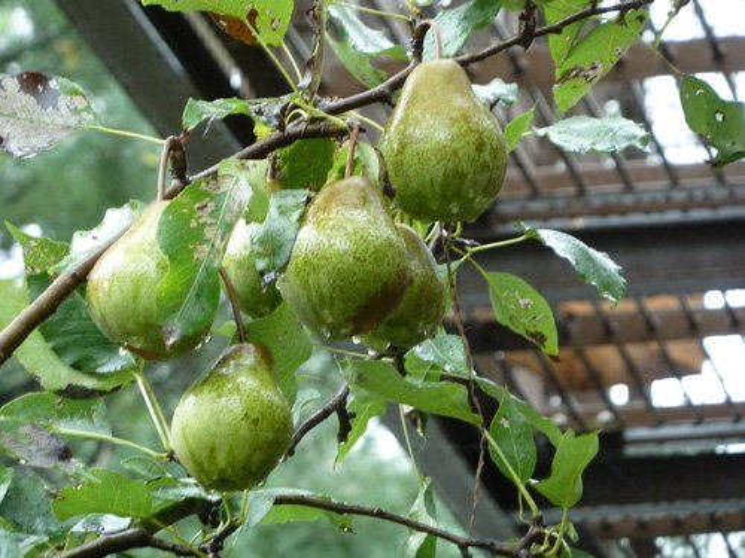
### Please tell me whether the green pear located at [443, 146] or the thin twig located at [471, 375] is farther from the camera.
I'd go with the thin twig.

### How long is it, the thin twig located at [471, 375], in m?
My estimate is 0.18 m.

### What gripper opening do I need for the leaf with brown spot located at [523, 310], in m?
It's about 0.03 m across.

### Does a 0.028 m opening suffice to grasp the green pear located at [443, 146] across its width?
No.

### How long is the green leaf located at [195, 252] from one end to the other, in m?
around 0.08 m

